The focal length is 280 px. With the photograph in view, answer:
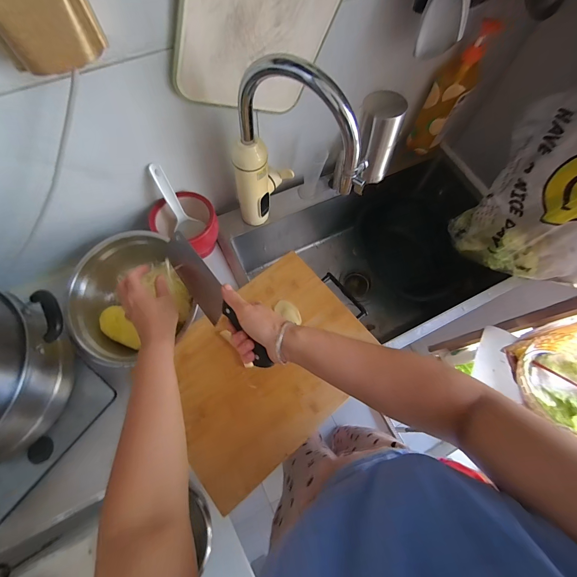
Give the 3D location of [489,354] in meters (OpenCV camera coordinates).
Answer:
(0.605, 0.198, 0.854)

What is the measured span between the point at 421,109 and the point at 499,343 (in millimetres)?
681

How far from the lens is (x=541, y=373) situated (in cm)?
77.9

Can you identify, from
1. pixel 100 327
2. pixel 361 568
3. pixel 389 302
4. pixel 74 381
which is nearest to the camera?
pixel 361 568

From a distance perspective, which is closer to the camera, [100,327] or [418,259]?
[100,327]

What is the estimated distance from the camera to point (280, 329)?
370 millimetres

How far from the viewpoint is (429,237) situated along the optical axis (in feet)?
2.847

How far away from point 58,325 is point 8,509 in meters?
0.302

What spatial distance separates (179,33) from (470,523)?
568 millimetres

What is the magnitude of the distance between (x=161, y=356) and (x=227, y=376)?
0.551 ft

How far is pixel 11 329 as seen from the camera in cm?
38.3

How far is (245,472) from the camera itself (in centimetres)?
47.8

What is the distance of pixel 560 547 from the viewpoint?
17.3 centimetres

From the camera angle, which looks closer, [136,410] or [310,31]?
[136,410]

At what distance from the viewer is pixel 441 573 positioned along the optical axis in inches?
6.93

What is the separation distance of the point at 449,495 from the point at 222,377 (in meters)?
0.404

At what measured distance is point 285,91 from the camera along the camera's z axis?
49.6 cm

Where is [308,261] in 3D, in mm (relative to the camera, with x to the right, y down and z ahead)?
(61, -82, 862)

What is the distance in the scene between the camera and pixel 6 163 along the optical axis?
42.7 cm

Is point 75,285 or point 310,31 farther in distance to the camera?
point 75,285

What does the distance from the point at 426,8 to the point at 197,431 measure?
762 millimetres

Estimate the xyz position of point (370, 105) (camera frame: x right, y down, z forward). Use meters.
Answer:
(0.100, -0.223, 0.347)

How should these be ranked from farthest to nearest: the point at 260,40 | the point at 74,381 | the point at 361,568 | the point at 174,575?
the point at 74,381, the point at 260,40, the point at 174,575, the point at 361,568
